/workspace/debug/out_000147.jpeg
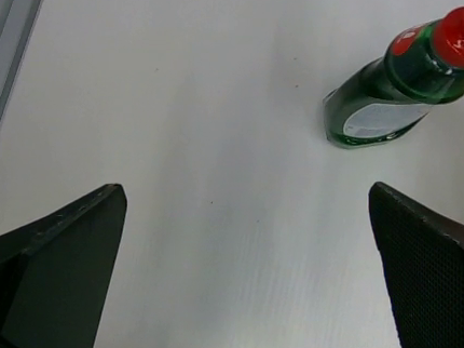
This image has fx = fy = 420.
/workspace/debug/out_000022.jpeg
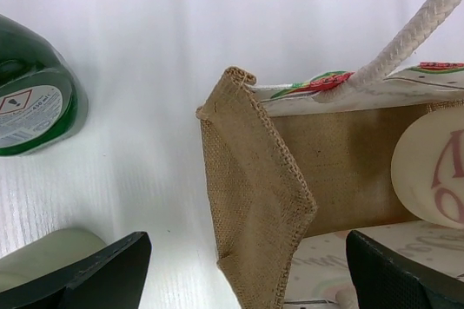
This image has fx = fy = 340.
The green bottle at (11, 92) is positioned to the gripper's left.
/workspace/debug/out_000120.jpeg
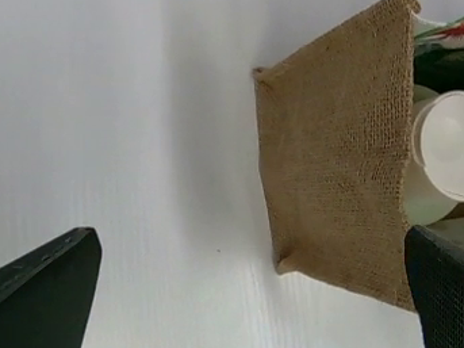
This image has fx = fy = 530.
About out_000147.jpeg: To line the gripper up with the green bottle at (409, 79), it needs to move 97 millimeters to the right.
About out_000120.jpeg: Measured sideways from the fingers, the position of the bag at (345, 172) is 46 millimeters to the right.
